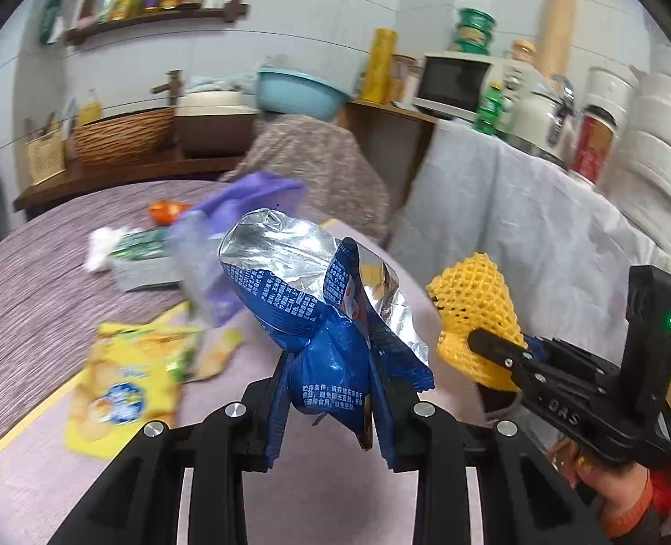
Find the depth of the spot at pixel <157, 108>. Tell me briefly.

The depth of the spot at pixel <157, 108> is 73.8cm.

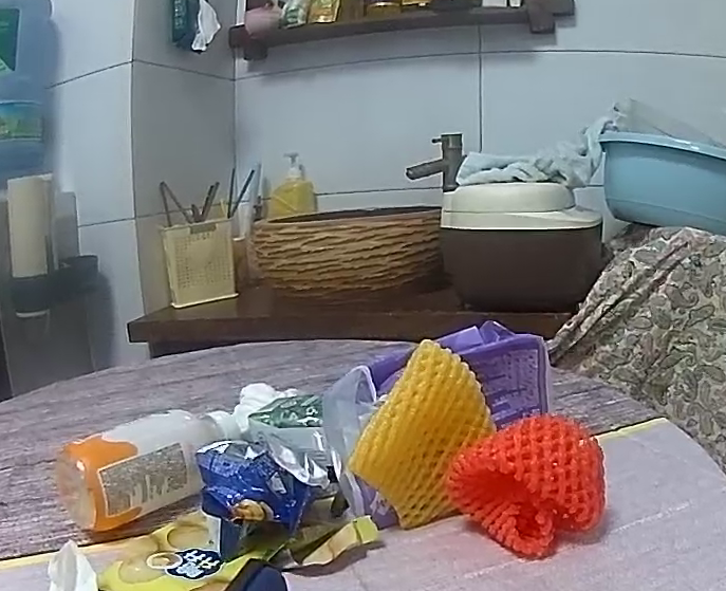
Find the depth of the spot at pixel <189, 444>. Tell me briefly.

The depth of the spot at pixel <189, 444> is 43.1cm.

